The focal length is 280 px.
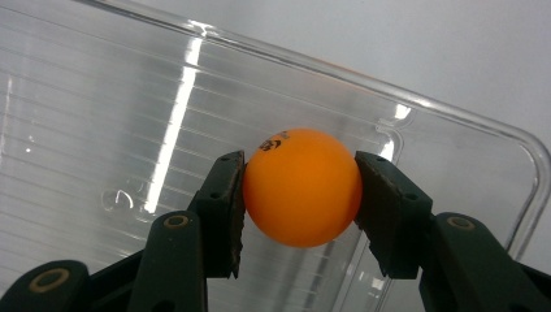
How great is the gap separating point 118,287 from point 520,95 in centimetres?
17.8

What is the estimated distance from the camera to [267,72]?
0.138m

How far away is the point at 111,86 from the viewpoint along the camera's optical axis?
0.142 metres

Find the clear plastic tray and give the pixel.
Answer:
(455, 122)

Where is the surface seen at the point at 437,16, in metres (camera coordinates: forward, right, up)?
(0.131, 0.076, 0.065)

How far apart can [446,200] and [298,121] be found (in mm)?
87

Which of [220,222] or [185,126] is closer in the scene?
[220,222]

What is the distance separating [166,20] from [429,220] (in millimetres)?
141

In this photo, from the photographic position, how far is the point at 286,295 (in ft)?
0.508

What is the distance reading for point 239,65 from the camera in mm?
138

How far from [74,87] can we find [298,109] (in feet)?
0.376

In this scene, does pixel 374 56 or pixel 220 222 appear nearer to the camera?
pixel 220 222

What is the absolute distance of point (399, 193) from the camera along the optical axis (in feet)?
0.235

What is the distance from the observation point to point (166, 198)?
15.0 centimetres

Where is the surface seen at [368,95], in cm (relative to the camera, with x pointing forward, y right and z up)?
(13.8, 4.5, 3.0)

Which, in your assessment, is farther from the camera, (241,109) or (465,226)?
(241,109)

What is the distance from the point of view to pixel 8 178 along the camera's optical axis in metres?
0.154

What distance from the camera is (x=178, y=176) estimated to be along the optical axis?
0.148 metres

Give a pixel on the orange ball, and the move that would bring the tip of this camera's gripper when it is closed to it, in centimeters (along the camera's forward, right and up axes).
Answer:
[302, 187], offset (-4.0, -0.3, -0.1)
